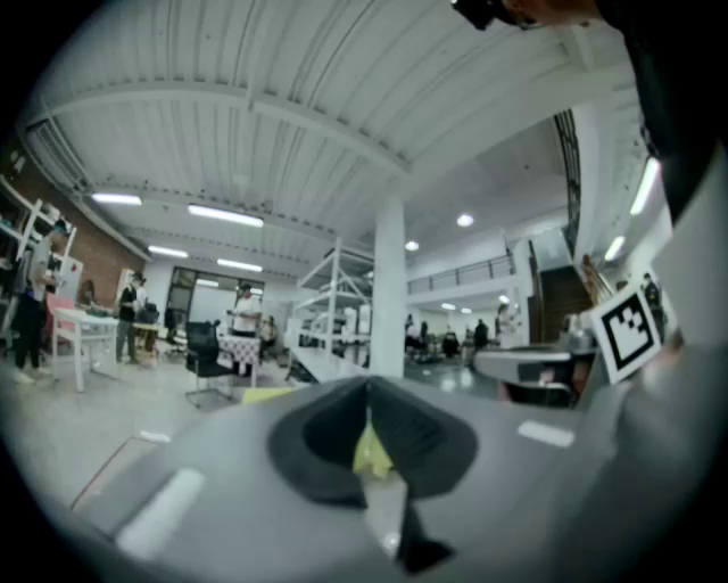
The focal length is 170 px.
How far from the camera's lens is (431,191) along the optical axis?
4909mm

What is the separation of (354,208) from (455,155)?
1.645 metres

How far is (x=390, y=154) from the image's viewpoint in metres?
1.489

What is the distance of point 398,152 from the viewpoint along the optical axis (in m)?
1.514

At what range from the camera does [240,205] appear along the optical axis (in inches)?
74.20

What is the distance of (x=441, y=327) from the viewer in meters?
6.995

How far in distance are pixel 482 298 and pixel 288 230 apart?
7.557 m

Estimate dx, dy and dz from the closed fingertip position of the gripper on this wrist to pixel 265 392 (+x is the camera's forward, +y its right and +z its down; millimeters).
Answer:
(766, -613, 562)

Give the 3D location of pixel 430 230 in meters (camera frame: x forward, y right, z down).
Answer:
(7.041, 2.898, -2.695)

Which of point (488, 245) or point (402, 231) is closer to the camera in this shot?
point (402, 231)

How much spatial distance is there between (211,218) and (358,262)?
10.748 ft

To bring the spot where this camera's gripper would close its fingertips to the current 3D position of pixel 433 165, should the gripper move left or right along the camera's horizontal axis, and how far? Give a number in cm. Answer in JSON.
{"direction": "right", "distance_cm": 68.4}

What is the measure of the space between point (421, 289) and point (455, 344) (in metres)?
3.232

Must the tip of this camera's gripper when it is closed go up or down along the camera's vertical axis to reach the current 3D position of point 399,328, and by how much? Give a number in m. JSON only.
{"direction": "down", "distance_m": 0.307}

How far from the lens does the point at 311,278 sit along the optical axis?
2650mm

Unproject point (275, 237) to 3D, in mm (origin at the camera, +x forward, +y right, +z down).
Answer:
(3480, -1976, -1212)

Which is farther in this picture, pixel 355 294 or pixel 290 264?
pixel 290 264

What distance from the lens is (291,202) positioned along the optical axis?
237.3cm

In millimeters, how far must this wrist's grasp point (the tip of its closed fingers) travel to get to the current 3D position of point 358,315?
6979

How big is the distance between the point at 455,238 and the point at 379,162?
269.92 inches

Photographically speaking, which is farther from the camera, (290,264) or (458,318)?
(458,318)

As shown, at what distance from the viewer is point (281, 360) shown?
13.661 ft

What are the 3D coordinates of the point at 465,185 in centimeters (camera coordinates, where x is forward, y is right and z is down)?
(445.4, 319.8, -338.0)

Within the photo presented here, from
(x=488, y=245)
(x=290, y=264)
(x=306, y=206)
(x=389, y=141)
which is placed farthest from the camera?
(x=488, y=245)

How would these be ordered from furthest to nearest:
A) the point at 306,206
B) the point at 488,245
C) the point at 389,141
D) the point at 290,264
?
the point at 488,245 → the point at 290,264 → the point at 306,206 → the point at 389,141

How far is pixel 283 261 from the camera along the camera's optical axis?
458.7cm

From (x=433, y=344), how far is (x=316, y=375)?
5.191 m
